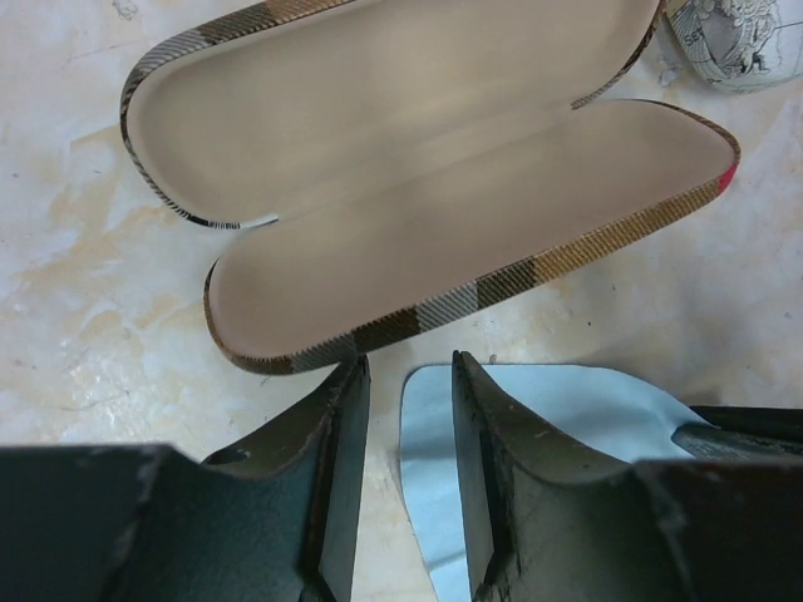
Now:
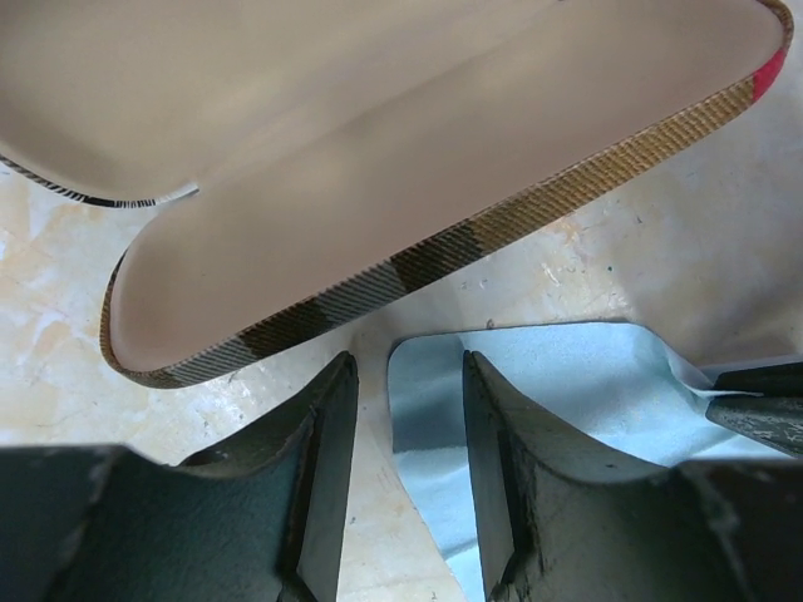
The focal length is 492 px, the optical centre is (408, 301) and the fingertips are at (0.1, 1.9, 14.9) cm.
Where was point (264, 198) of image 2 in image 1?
[338, 232]
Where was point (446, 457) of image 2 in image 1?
[444, 468]
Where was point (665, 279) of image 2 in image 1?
[630, 336]
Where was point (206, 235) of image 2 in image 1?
[287, 256]
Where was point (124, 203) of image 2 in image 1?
[215, 224]
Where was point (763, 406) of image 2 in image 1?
[720, 437]
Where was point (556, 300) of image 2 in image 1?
[546, 344]
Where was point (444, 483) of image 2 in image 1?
[437, 496]
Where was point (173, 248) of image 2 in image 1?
[256, 265]
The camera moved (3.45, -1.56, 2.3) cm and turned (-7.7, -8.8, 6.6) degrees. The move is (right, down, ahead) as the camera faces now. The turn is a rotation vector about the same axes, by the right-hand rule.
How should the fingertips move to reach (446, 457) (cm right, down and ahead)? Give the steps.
Match in image 1: (444, 468)
Lens distortion: small
Corrected for the turn = (444, 468) rotated by (7.7, 8.8, -6.6) degrees = (534, 391)
Disparity in x = 534 - 446 = 88 px
Pixels from centre = 534 - 408 = 126 px
Depth = (focal length * move right - pixels from centre * move ahead) / disparity = (492 * 3.45 - 126 * 2.3) / 88 = (1697.4 - 289.8) / 88 = 1407.6 / 88 = 16.0 cm
Right of the camera = (x - centre x) * depth / focal length = (446 - 408) * 16.0 / 492 = 1.2 cm
Down from the camera = (y - centre y) * depth / focal length = (457 - 301) * 16.0 / 492 = 5.1 cm
From the fingertips = (right, down, depth) - fingertips = (1.2, 5.1, 16.0) - (0.1, 1.9, 14.9) = (1.1, 3.2, 1.1) cm
Would closing now pinch that exact spot? no
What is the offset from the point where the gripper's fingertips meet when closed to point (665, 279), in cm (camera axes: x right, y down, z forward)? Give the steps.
Match in image 1: (630, 336)
Lens distortion: small
Corrected for the turn = (630, 336) rotated by (7.7, 8.8, -6.6) degrees = (728, 237)
Disparity in x = 728 - 665 = 63 px
Pixels from centre = 728 - 408 = 320 px
Depth = (focal length * move right - pixels from centre * move ahead) / disparity = (492 * 3.45 - 320 * 2.3) / 63 = (1697.4 - 736) / 63 = 961.4 / 63 = 15.3 cm
Right of the camera = (x - centre x) * depth / focal length = (665 - 408) * 15.3 / 492 = 8.0 cm
Down from the camera = (y - centre y) * depth / focal length = (279 - 301) * 15.3 / 492 = -0.7 cm
From the fingertips = (right, down, depth) - fingertips = (8.0, -0.7, 15.3) - (0.1, 1.9, 14.9) = (7.9, -2.6, 0.4) cm
Would closing now pinch that exact spot? no
